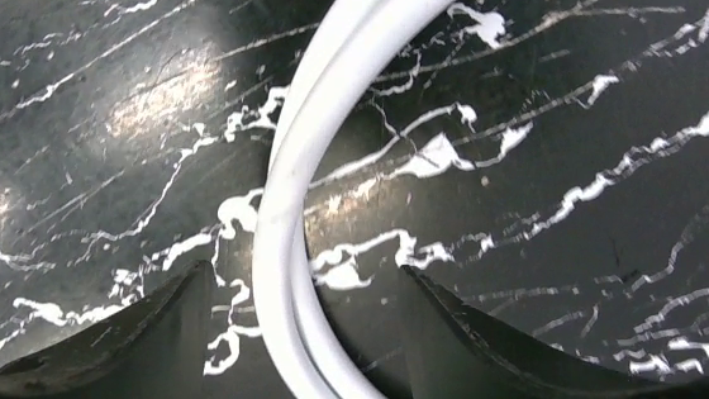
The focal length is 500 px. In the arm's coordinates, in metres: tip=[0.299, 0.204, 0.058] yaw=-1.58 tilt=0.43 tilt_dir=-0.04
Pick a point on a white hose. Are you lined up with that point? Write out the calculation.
White hose: pixel (358, 39)
Where the gripper would land: (302, 225)
Gap right in the picture ≈ 0.016 m
Gap up in the picture ≈ 0.062 m
Picture right, in the arm's axes = (cos(yaw), sin(yaw)) = (cos(-1.58), sin(-1.58)) = (-0.009, -1.000)
Picture up, in the arm's axes = (-sin(yaw), cos(yaw)) = (1.000, -0.009)
Move = gap right × picture right + gap up × picture up = 0.016 × (-0.009, -1.000) + 0.062 × (1.000, -0.009) = (0.062, -0.017) m
New position = tip + move = (0.299, 0.204) + (0.062, -0.017) = (0.361, 0.187) m
Distance to move = √(0.062² + (-0.017)²) = 0.064 m
Lined up (within 0.02 m)? 0.064 ≥ 0.02, so no
